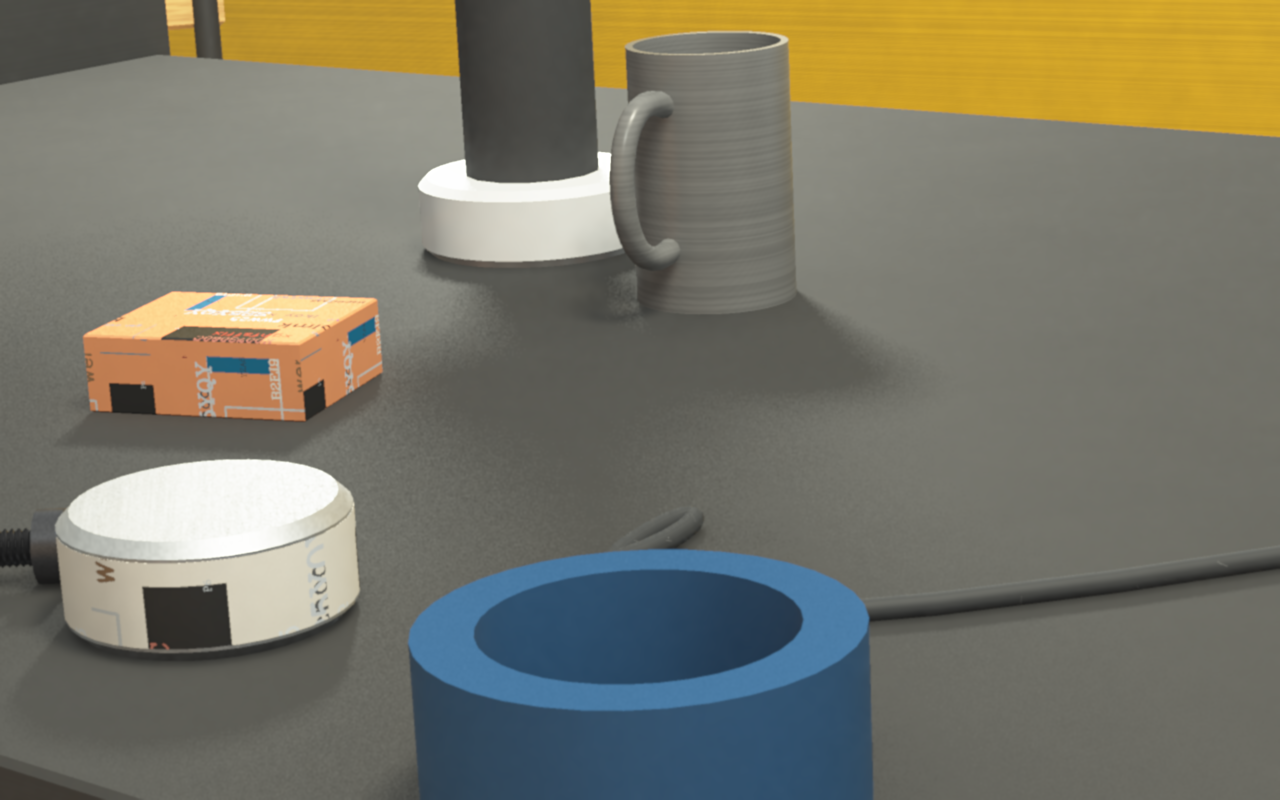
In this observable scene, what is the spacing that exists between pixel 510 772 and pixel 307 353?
0.418 m

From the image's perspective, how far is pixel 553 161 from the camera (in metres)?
1.221

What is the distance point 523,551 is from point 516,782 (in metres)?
0.247

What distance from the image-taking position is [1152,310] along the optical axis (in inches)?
42.66

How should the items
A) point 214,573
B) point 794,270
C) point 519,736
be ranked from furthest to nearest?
point 794,270
point 214,573
point 519,736

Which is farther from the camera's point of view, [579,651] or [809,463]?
[809,463]

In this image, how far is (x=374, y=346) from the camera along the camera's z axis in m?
1.036

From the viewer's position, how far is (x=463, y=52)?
1.223m

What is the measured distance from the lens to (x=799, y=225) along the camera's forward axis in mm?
1274

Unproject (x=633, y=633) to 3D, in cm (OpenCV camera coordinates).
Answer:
(-0.2, 5.7, 66.4)

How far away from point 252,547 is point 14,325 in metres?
0.445

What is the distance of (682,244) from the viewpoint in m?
1.107

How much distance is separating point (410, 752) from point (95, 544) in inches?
4.93

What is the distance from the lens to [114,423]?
993 mm

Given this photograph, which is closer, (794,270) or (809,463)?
(809,463)

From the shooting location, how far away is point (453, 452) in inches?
36.83

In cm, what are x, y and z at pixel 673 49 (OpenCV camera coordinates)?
(1.4, -14.8, 114.4)
